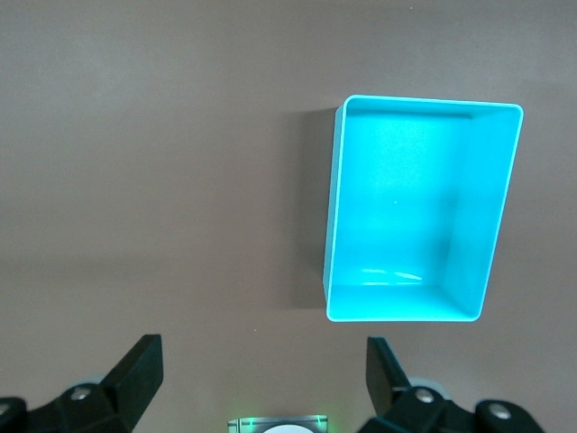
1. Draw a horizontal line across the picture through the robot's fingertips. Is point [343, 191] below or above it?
Point [343, 191] appears above the robot's fingertips in the picture.
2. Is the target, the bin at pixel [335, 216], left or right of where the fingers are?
Looks like right.
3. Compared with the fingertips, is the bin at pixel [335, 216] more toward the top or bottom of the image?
The bin at pixel [335, 216] is nearer the top of the image than the fingertips.
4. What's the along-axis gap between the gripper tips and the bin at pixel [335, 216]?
Roughly 0.322 m.
